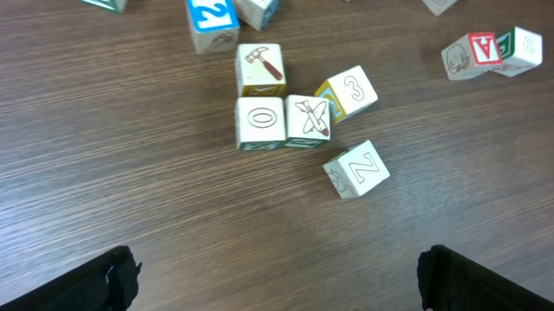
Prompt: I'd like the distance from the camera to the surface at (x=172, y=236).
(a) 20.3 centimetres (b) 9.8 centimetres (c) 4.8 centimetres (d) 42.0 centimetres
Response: a

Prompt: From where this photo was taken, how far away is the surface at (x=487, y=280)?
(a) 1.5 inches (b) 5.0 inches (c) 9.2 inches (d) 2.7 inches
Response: d

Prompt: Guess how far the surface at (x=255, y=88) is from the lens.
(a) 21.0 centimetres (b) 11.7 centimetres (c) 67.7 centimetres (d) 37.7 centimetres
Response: a

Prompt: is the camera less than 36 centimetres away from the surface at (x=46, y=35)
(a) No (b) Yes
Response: b

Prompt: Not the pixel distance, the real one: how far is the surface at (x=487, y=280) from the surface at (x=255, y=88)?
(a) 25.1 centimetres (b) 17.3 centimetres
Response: b

